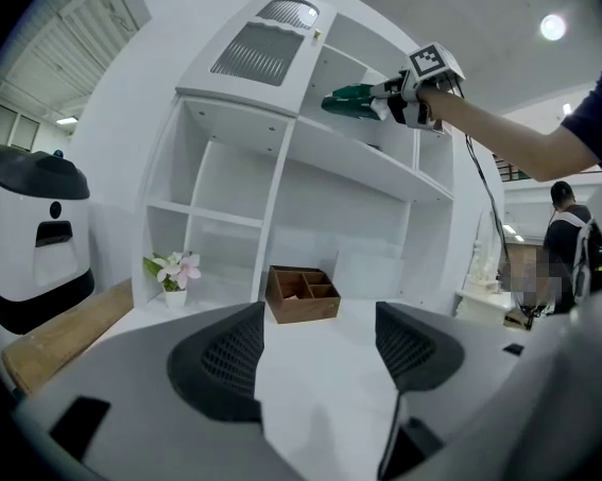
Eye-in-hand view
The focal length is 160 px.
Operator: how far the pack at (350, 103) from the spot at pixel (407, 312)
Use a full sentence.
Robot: In the real scene, the pack at (350, 103) and the spot at pixel (407, 312) are separated by 42.6 cm, point to point.
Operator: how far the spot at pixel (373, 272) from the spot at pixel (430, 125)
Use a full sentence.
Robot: In the real scene, the spot at pixel (373, 272) and the spot at pixel (430, 125) are separated by 59.6 cm, point to point.
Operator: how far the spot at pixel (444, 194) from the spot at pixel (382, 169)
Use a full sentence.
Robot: In the real scene, the spot at pixel (444, 194) and the spot at pixel (382, 169) are separated by 30.4 cm, point to point.
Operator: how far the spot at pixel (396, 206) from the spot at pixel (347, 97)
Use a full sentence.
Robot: In the real scene, the spot at pixel (396, 206) and the spot at pixel (347, 97) are separated by 59.3 cm, point to point.
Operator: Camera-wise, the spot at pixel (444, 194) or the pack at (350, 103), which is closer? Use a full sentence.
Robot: Looking at the spot at pixel (444, 194) and the pack at (350, 103), what sits nearer the lens is the pack at (350, 103).
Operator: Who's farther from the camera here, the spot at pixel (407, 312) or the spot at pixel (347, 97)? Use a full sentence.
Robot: In terms of distance to the camera, between the spot at pixel (407, 312) and the spot at pixel (347, 97) the larger belongs to the spot at pixel (347, 97).
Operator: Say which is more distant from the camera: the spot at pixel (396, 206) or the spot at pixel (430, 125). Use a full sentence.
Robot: For the spot at pixel (396, 206) versus the spot at pixel (430, 125), the deeper object is the spot at pixel (396, 206).
